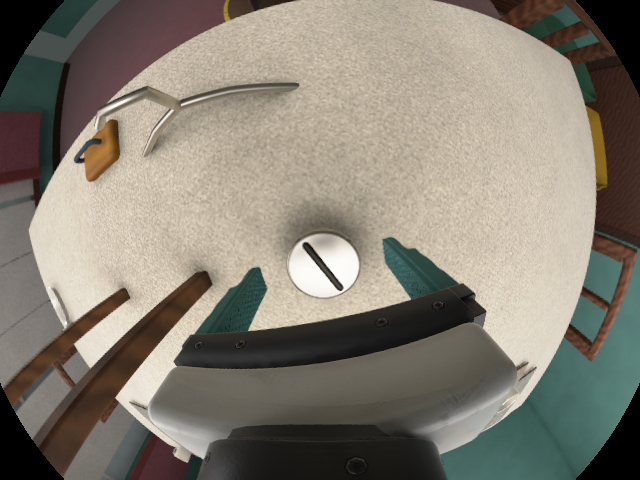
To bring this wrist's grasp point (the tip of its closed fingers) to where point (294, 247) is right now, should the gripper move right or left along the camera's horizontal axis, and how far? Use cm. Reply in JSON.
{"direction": "left", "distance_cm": 2.7}

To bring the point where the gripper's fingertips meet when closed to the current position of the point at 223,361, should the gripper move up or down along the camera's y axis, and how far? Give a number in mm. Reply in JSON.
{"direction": "down", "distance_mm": 19}

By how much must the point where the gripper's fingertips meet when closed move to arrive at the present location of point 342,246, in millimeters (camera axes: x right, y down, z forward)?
(19, -16, 17)

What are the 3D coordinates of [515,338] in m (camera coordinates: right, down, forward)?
(0.452, 0.228, 0.299)

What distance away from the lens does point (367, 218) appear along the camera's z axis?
0.234m

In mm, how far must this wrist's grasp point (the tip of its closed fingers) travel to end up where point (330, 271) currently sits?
26

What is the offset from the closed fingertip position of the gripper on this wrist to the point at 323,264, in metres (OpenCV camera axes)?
(0.001, 0.001, 0.021)

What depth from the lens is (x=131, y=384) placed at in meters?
0.386

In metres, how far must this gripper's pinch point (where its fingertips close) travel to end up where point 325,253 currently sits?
0.022

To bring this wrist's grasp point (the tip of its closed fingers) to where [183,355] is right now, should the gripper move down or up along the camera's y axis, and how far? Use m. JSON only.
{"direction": "down", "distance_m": 0.023}

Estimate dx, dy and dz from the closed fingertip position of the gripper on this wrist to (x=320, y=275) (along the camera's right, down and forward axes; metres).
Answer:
(-0.002, 0.013, 0.026)

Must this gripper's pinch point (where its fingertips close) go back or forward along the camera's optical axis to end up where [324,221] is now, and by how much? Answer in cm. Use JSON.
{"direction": "forward", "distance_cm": 5.1}

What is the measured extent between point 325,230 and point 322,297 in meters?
0.072

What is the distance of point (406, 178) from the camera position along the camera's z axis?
221mm

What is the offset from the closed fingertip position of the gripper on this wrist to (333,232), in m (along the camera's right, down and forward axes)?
(0.011, -0.030, 0.015)

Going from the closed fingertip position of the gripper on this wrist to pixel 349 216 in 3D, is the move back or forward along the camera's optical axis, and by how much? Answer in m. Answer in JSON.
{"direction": "forward", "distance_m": 0.049}

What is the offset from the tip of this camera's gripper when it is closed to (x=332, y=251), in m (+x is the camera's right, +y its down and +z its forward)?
(0.010, -0.012, 0.019)

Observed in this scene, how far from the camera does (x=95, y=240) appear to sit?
24.7cm

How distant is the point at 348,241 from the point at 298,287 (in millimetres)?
70

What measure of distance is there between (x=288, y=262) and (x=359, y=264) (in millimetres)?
71
